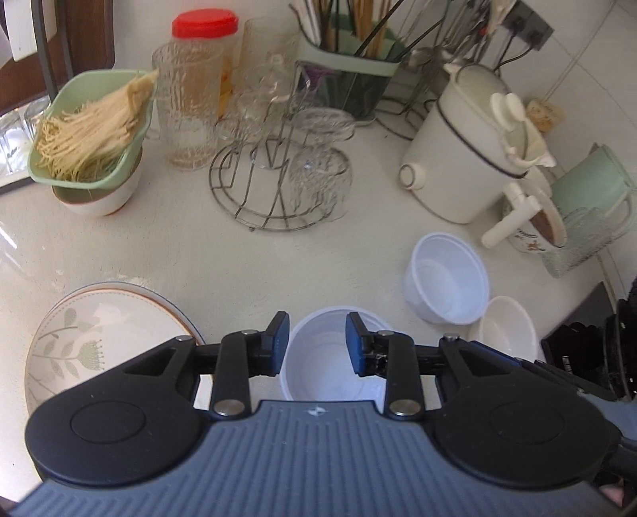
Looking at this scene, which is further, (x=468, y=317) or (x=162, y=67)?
(x=468, y=317)

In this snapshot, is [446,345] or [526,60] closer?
[446,345]

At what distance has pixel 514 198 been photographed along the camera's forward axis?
0.338 meters

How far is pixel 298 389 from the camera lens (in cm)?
26.1

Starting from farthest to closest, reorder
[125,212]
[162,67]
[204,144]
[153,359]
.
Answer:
[204,144], [125,212], [162,67], [153,359]

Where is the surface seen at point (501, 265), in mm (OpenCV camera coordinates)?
(302, 25, 425)

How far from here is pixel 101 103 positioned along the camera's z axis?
0.617 ft

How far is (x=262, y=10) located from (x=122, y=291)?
41.7 centimetres

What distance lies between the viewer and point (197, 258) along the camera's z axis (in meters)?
0.300

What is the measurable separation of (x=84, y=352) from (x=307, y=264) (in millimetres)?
256

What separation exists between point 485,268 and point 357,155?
267 millimetres

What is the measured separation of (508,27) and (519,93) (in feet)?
0.845

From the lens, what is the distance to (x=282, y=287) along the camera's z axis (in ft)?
1.022

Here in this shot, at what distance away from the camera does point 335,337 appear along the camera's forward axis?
0.982 ft

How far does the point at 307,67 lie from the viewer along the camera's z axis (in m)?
0.317

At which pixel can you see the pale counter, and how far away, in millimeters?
[247, 254], 318 millimeters

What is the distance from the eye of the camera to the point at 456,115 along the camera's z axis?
0.318 m

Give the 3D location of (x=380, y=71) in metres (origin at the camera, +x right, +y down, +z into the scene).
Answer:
(0.093, -0.268, 0.384)
